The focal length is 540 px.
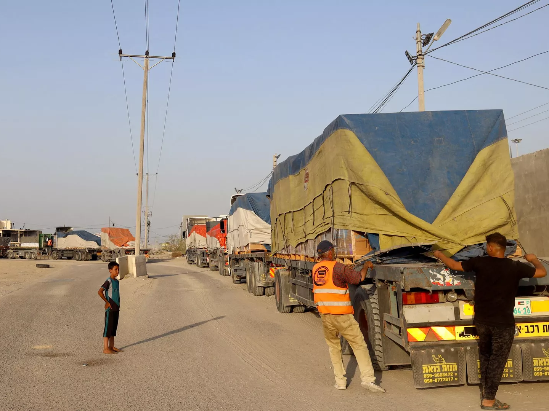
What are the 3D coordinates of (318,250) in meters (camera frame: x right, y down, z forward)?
(0.50, 0.51, 6.21)

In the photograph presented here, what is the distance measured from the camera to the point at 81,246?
50.9 meters

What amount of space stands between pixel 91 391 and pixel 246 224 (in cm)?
1329

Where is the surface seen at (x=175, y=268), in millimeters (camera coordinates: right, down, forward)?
(-6702, 4266, 36309)

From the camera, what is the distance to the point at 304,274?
1074cm

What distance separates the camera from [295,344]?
893 cm

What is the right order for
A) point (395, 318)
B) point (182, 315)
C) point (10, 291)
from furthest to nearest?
1. point (10, 291)
2. point (182, 315)
3. point (395, 318)

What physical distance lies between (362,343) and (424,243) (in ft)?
5.47

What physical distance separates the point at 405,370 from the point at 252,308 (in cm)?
710

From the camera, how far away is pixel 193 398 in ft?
18.7

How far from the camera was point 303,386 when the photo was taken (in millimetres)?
6262

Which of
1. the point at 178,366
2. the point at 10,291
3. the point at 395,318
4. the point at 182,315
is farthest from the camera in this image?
the point at 10,291

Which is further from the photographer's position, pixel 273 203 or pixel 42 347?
pixel 273 203

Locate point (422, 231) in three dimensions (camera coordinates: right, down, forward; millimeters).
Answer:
(1948, 339, 7205)

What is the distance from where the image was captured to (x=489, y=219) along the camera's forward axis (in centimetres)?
724

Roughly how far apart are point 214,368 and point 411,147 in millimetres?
4076

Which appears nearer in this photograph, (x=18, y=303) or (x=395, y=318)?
(x=395, y=318)

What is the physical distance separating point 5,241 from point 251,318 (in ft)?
178

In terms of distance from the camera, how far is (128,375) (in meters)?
6.76

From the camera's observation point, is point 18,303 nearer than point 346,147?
No

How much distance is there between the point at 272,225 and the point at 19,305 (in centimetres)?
704

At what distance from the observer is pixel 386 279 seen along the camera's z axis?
610 centimetres

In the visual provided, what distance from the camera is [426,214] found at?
24.0 feet
